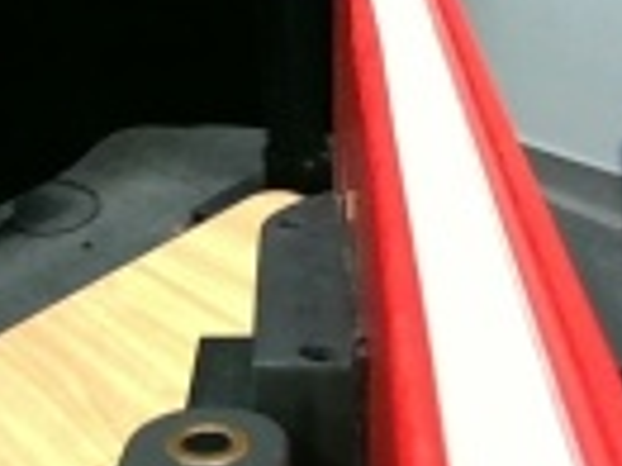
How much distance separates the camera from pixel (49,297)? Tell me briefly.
That's 176cm.
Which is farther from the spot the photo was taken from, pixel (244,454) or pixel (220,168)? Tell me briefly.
Probably pixel (220,168).
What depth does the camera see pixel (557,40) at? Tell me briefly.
It's about 178cm away.
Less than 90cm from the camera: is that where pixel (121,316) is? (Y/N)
Y
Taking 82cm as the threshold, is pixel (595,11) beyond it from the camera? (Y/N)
Y
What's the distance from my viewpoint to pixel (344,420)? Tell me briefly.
Around 8cm.
